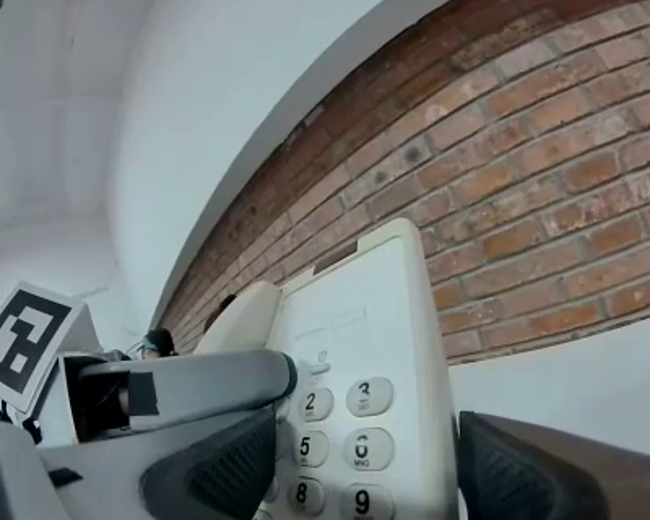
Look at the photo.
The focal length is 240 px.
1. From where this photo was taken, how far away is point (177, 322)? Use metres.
About 1.784 m.
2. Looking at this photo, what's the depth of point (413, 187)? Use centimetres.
About 49.3 cm.
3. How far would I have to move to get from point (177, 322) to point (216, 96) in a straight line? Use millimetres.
About 1704 mm.
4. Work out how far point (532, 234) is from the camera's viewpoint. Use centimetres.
About 35.6 cm.
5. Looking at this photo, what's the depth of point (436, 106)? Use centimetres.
About 43.1 cm.
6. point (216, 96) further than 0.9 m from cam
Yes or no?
No.
